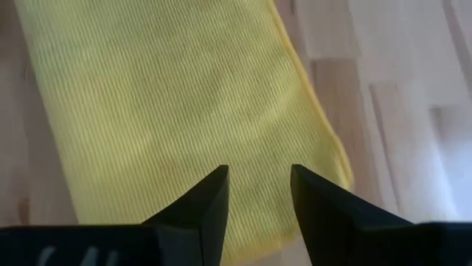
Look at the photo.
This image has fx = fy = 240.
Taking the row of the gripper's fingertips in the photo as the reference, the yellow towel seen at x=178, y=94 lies above it.
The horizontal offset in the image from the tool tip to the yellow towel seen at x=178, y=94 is 5cm to the left.
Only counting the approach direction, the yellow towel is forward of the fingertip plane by 5cm.
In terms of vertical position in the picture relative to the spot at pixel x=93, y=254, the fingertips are further up.
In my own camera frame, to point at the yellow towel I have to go up.
